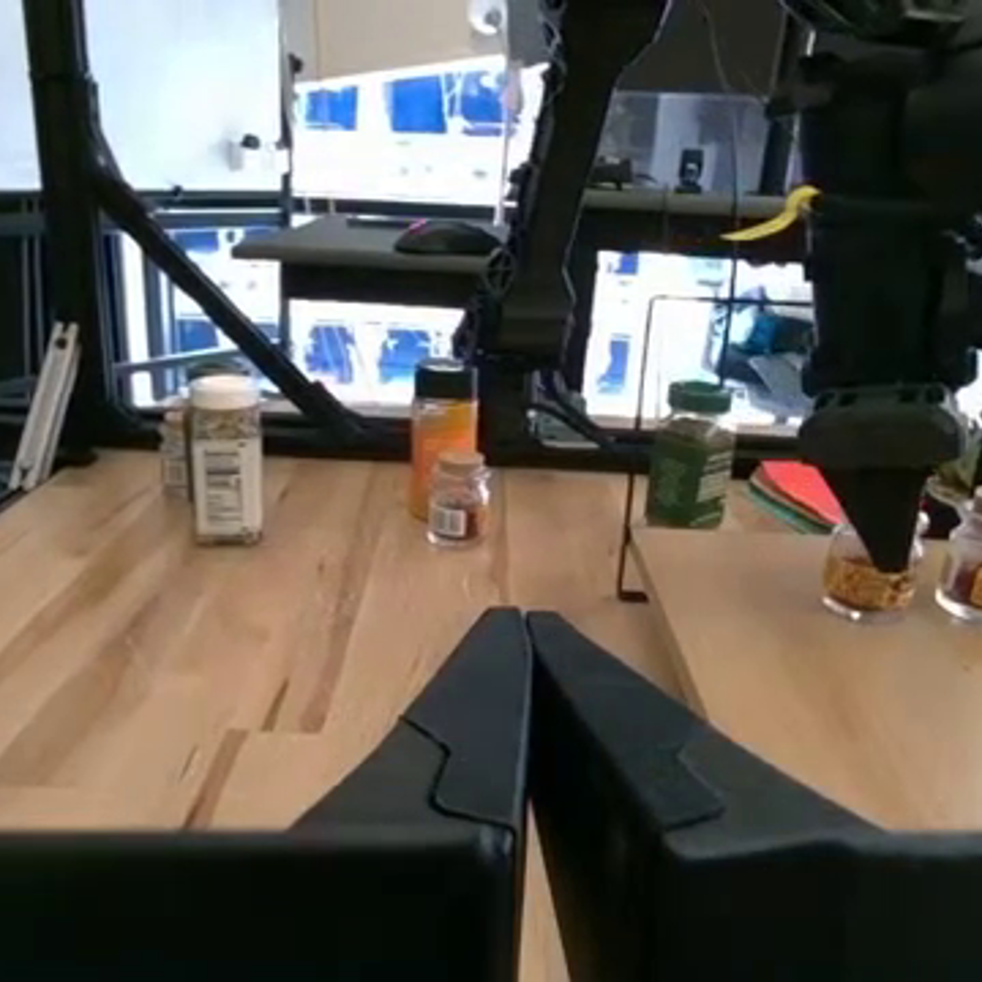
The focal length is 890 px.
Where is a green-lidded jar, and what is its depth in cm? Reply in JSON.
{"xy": [694, 435], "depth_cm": 60.0}
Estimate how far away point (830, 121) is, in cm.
34.7
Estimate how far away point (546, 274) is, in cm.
68.0
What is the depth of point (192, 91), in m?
2.826
